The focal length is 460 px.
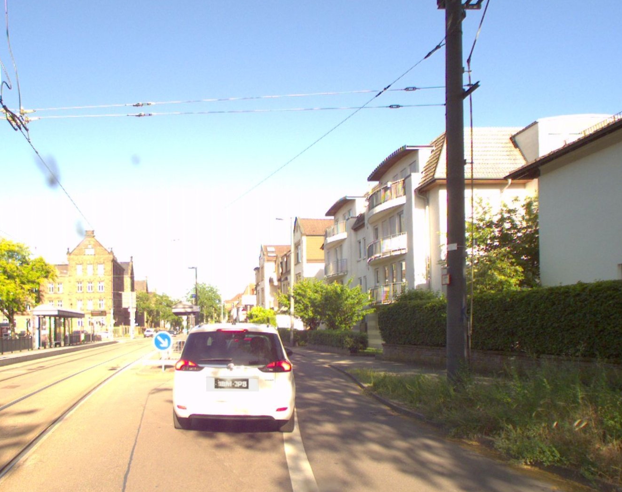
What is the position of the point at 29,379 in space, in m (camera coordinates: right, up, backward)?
(-8.80, -4.01, -12.42)

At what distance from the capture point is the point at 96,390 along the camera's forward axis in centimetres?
1023

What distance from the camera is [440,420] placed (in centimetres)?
720

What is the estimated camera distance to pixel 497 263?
758 inches

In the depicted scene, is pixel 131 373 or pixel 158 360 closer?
pixel 131 373

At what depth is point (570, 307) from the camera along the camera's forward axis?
1112 centimetres

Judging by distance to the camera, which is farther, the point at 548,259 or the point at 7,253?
the point at 7,253

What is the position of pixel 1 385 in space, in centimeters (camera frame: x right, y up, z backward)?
(-864, -375, -1091)

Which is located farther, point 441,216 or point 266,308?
point 266,308

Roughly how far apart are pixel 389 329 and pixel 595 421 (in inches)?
539

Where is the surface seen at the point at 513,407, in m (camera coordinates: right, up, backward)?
(2.46, -2.04, -6.23)

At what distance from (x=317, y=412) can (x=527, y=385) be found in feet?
11.7

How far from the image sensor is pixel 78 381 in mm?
12096

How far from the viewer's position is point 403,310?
59.5ft

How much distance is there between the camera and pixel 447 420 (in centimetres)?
726

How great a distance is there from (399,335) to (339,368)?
2870 mm

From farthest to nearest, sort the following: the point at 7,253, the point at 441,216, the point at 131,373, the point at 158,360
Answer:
the point at 7,253, the point at 441,216, the point at 158,360, the point at 131,373

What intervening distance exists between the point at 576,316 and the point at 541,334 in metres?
1.11

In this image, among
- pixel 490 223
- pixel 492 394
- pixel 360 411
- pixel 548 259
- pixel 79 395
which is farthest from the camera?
pixel 490 223

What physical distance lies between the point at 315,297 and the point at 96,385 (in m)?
20.4

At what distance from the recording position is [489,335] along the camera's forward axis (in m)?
13.6

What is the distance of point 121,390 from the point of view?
10382mm

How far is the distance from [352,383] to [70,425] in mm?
8283
